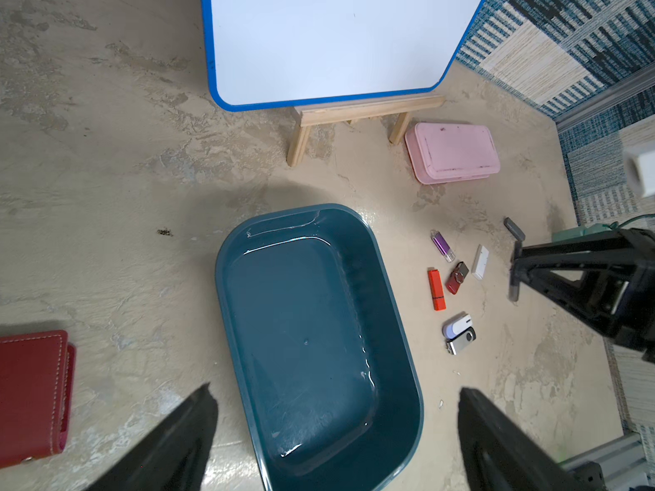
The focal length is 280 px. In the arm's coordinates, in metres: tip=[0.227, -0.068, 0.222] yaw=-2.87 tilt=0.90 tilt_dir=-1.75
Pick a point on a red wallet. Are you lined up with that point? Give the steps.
Red wallet: at (11, 374)
Spot straight below the gripper: (238, 363)
Error right in the picture ≈ -0.147 m
Error up in the picture ≈ -0.002 m
Picture right, in the arm's axes = (cos(yaw), sin(yaw)) = (cos(-2.87), sin(-2.87)) = (-0.963, -0.268)
Picture up, in the arm's axes = (-sin(yaw), cos(yaw)) = (0.268, -0.963)
Move = error right × picture right + error up × picture up = -0.147 × (-0.963, -0.268) + (-0.002) × (0.268, -0.963) = (0.141, 0.041) m
Target = tip + move = (0.227, -0.068) + (0.141, 0.041) = (0.368, -0.027) m
Length of the move = √(0.141² + 0.041²) = 0.147 m
Lined up (within 0.02 m)? 0.147 ≥ 0.02, so no
